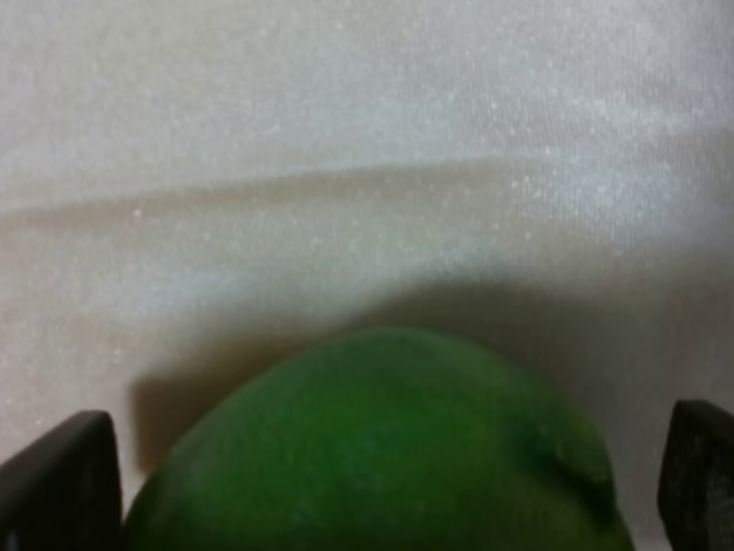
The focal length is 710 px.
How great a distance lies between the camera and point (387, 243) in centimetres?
12.1

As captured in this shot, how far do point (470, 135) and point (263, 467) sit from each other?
6.1 centimetres

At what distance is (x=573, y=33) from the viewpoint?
0.111m

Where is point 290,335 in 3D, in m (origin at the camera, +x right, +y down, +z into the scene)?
(-0.014, 0.011, 0.127)

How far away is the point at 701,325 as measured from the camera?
0.129 meters

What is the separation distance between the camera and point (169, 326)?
0.125 m

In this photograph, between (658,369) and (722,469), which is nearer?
(722,469)

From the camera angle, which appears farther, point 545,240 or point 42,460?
point 545,240

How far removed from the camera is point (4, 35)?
0.354 feet

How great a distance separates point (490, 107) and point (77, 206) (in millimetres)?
69

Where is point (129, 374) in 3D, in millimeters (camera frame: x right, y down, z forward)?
(-42, 18, 128)

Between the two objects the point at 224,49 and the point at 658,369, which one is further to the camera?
the point at 658,369

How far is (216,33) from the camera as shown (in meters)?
0.109

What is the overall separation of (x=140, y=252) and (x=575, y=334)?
0.077 meters

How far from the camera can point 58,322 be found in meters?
0.124

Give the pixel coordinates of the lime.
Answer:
[376,454]

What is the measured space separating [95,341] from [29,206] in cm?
2.5

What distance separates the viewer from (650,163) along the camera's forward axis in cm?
11.9
